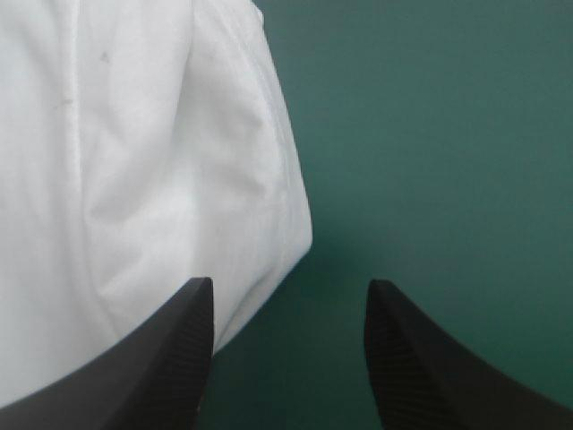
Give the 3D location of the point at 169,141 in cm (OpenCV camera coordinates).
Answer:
(-4.7, -2.1, 18.0)

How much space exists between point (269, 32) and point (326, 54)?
0.082ft

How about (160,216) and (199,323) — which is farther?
(160,216)

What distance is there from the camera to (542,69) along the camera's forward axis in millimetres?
189

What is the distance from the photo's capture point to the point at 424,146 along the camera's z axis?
186 mm

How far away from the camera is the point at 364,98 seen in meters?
0.19

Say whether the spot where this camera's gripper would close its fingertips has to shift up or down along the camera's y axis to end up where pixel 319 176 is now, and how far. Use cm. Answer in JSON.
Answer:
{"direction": "up", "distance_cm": 3.9}

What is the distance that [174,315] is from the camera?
9.5 cm

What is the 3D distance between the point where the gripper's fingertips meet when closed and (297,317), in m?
0.07

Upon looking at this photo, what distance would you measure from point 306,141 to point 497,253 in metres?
0.09

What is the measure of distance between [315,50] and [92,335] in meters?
0.15

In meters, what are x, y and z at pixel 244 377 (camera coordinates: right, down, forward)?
(-0.017, 0.076, 0.184)

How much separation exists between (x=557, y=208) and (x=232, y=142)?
0.457ft

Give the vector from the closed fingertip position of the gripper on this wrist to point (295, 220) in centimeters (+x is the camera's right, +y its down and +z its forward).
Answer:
(0.3, -2.1, 5.6)

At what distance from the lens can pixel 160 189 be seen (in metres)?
0.18

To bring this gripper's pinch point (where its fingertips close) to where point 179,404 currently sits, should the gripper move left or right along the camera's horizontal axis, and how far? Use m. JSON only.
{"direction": "left", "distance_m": 0.023}

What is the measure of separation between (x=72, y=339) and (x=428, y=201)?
6.12 inches

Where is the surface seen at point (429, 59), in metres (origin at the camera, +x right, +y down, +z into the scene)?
(0.060, -0.057, 0.187)

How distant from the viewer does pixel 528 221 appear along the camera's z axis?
7.40 inches

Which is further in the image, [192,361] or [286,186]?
[286,186]

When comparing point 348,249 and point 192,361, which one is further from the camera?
point 348,249

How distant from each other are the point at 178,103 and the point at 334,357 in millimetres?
123

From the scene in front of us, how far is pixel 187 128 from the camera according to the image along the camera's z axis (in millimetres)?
183

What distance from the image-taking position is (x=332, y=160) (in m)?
0.18

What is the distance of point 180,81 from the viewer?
179 millimetres
